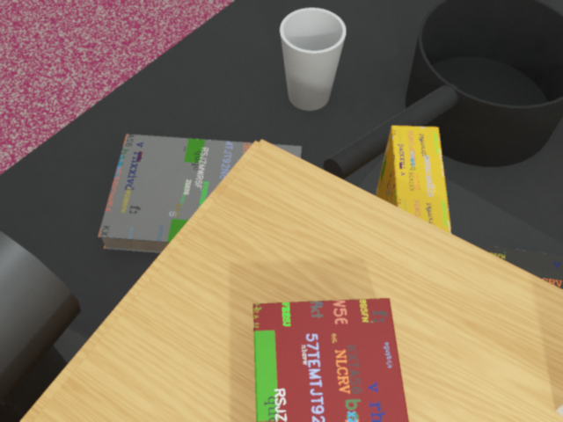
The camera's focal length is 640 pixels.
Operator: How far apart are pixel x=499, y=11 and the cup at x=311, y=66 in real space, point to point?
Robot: 229 mm
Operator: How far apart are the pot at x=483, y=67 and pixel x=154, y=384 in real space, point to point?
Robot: 578 mm
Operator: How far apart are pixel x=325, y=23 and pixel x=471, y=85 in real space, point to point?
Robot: 191 mm
